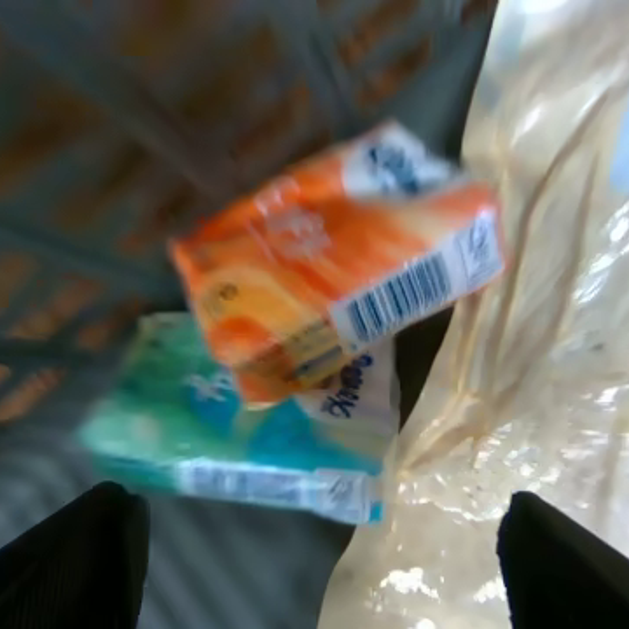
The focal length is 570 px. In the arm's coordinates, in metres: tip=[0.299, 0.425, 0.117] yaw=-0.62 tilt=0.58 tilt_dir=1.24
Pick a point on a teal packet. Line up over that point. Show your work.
Teal packet: pixel (290, 455)
Going straight down, the gripper lands at: (341, 479)
Gap right in the picture ≈ -0.011 m
Gap up in the picture ≈ 0.005 m
Picture right, in the arm's axes = (cos(yaw), sin(yaw)) = (cos(-0.62), sin(-0.62)) = (0.814, -0.581)
Picture up, in the arm's axes = (-sin(yaw), cos(yaw)) = (0.581, 0.814)
Move = gap right × picture right + gap up × picture up = -0.011 × (0.814, -0.581) + 0.005 × (0.581, 0.814) = (-0.006, 0.010) m
Goal = tip + move = (0.299, 0.425) + (-0.006, 0.010) = (0.293, 0.435) m
Distance to move = √((-0.006)² + 0.010²) = 0.012 m
Already lined up (within 0.02 m)? 0.012 < 0.02, so yes
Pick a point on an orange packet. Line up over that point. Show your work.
Orange packet: pixel (357, 243)
Going straight down, the gripper lands at: (341, 479)
Gap right in the picture ≈ 0.005 m
Gap up in the picture ≈ 0.054 m
Picture right, in the arm's axes = (cos(yaw), sin(yaw)) = (cos(-0.62), sin(-0.62)) = (0.814, -0.581)
Picture up, in the arm's axes = (-sin(yaw), cos(yaw)) = (0.581, 0.814)
Move = gap right × picture right + gap up × picture up = 0.005 × (0.814, -0.581) + 0.054 × (0.581, 0.814) = (0.035, 0.041) m
Goal = tip + move = (0.299, 0.425) + (0.035, 0.041) = (0.334, 0.466) m
Distance to move = √(0.035² + 0.041²) = 0.054 m
Already lined up (within 0.02 m)? 0.054 ≥ 0.02, so no
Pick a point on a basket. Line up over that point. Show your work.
Basket: pixel (4, 137)
Going straight down, the gripper lands at: (341, 479)
Gap right in the picture ≈ -0.050 m
Gap up in the picture ≈ 0.063 m
Picture right, in the arm's axes = (cos(yaw), sin(yaw)) = (cos(-0.62), sin(-0.62)) = (0.814, -0.581)
Picture up, in the arm's axes = (-sin(yaw), cos(yaw)) = (0.581, 0.814)
Move = gap right × picture right + gap up × picture up = -0.050 × (0.814, -0.581) + 0.063 × (0.581, 0.814) = (-0.004, 0.080) m
Goal = tip + move = (0.299, 0.425) + (-0.004, 0.080) = (0.295, 0.505) m
Distance to move = √((-0.004)² + 0.080²) = 0.080 m
Already lined up (within 0.02 m)? 0.080 ≥ 0.02, so no
